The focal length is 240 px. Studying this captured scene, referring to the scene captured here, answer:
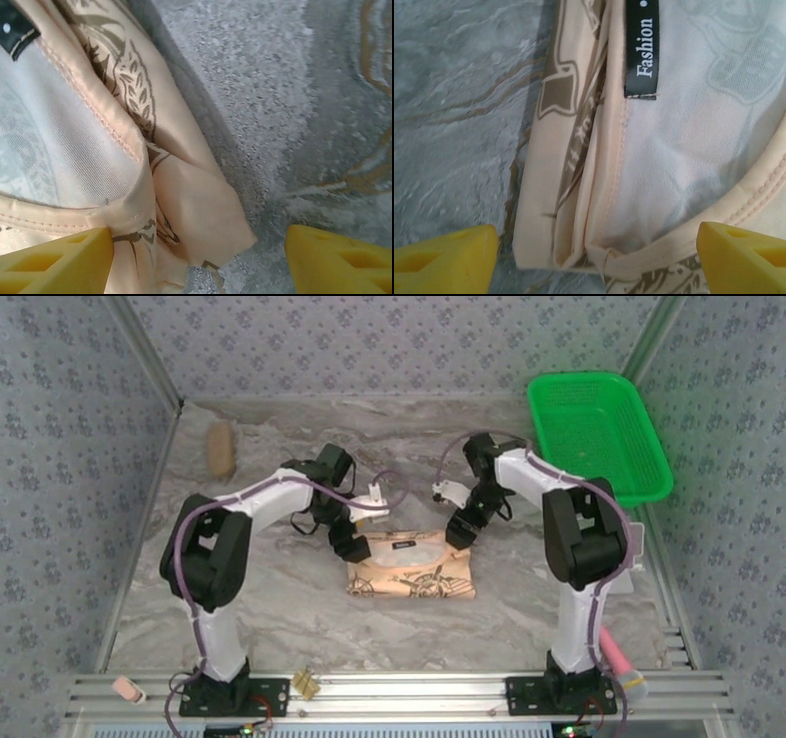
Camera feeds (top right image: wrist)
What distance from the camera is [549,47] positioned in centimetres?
11.1

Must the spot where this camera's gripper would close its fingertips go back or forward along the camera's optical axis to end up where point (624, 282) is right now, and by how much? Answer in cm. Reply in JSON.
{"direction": "forward", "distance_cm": 1.9}

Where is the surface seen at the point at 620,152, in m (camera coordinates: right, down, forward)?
(0.013, 0.002, 0.109)

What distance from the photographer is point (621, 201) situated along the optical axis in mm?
111

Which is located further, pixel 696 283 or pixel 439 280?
pixel 696 283

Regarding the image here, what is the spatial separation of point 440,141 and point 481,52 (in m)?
0.048

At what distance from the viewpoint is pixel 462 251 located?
7.1 centimetres

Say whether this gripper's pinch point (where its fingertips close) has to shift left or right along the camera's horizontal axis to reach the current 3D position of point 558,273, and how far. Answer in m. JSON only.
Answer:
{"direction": "left", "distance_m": 0.019}

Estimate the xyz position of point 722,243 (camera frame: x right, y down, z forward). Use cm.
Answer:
(4.1, 3.1, 7.6)

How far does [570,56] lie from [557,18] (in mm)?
20

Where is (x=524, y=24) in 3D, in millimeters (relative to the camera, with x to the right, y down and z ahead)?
(-35, -62, 121)

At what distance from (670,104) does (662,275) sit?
78 mm

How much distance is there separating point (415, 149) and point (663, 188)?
119 millimetres

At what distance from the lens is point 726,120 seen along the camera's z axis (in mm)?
109

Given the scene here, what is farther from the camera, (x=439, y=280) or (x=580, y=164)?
(x=580, y=164)

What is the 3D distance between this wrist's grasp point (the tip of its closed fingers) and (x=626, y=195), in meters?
0.027

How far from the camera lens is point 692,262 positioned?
10.8 centimetres

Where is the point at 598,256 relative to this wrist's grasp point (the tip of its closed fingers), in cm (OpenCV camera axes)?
(0.1, 1.5, 1.6)

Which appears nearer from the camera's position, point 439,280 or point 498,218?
point 439,280

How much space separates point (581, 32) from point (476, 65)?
0.176 feet

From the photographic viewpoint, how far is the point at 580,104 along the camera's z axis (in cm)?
10.9

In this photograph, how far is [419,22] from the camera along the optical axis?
11.4cm

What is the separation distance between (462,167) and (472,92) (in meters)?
0.037

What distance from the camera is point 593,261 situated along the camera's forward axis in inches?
4.37

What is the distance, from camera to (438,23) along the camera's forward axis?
0.378 ft
